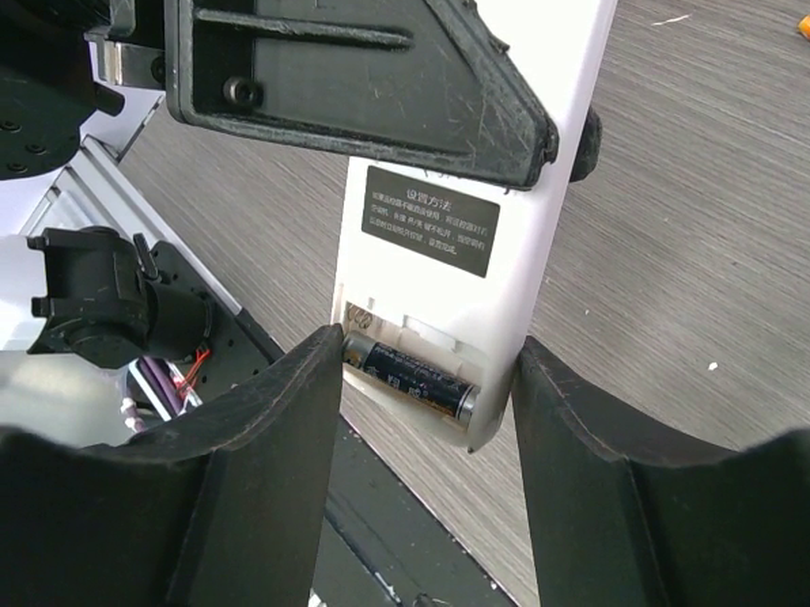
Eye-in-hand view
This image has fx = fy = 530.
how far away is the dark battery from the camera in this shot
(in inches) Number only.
5.0
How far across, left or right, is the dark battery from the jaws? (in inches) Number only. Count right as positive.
+0.2
